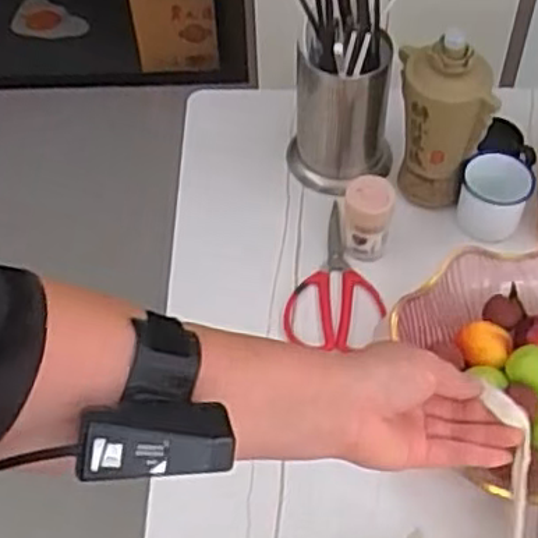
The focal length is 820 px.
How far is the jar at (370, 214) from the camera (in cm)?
79.6
